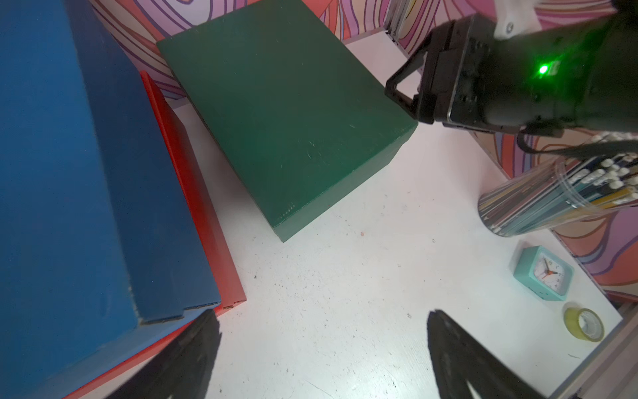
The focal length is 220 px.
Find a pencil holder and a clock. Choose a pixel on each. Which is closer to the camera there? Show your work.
Pencil holder: at (538, 207), depth ≈ 31.7 cm
Clock: at (542, 272), depth ≈ 35.3 cm
Comparison: 31.7 < 35.3
Closer: pencil holder
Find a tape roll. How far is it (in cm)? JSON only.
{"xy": [583, 324], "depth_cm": 34.1}
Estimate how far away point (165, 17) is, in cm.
36.1
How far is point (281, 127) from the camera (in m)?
0.31
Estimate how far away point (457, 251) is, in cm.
38.3
